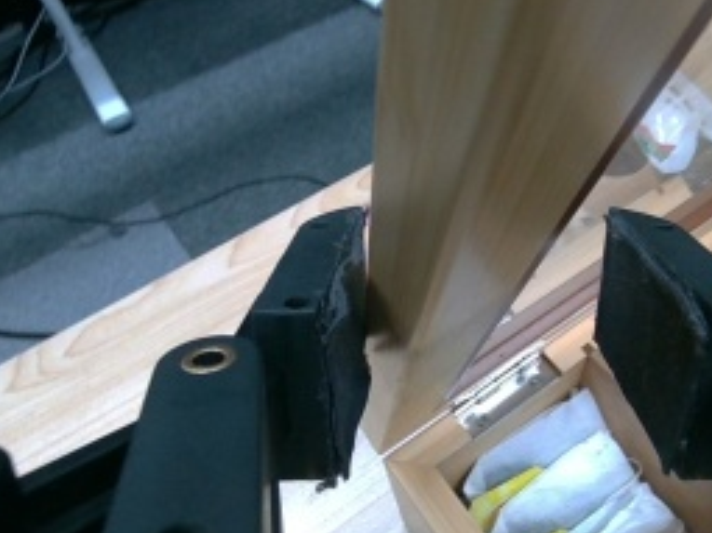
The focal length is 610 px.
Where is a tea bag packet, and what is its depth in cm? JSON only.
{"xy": [573, 489], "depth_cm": 21.1}
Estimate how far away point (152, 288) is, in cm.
33.1
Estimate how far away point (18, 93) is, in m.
1.54
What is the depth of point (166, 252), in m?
1.22
